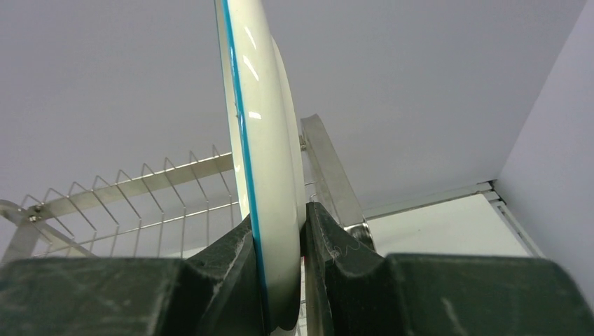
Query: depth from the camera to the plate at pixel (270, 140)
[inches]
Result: 3.5
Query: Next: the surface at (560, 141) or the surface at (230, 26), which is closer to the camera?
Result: surface at (230, 26)
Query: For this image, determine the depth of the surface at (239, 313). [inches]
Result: 2.4
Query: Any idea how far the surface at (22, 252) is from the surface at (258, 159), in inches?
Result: 16.9
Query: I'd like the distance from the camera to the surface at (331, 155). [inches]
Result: 11.4
